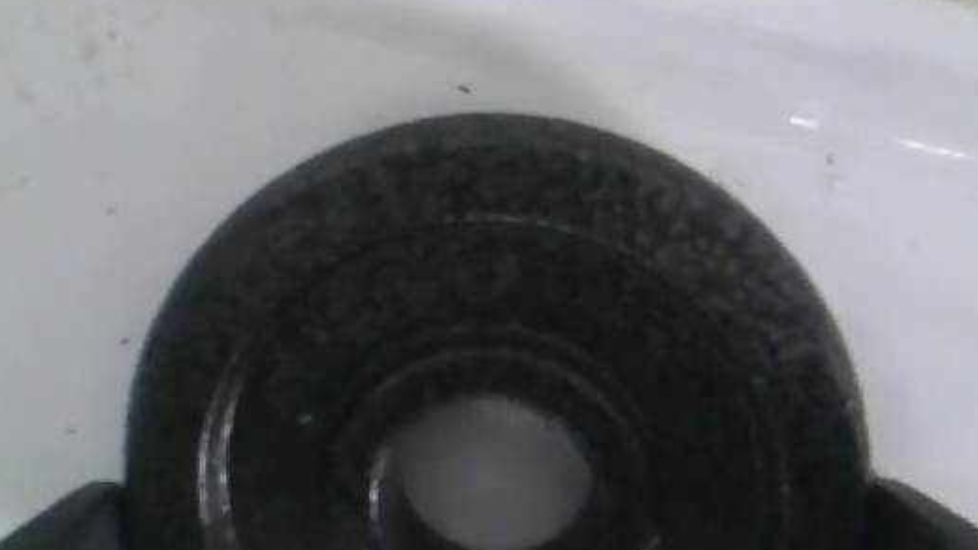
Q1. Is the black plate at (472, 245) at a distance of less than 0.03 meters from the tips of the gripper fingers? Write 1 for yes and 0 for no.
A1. 0

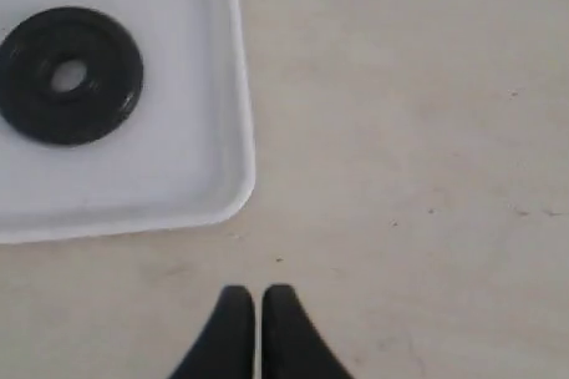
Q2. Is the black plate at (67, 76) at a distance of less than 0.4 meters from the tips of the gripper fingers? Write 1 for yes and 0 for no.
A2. 1

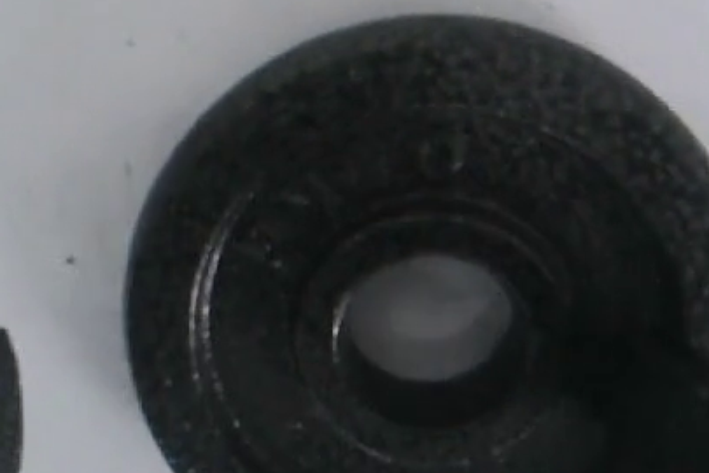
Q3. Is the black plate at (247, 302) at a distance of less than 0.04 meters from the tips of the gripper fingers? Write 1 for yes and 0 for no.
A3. 1

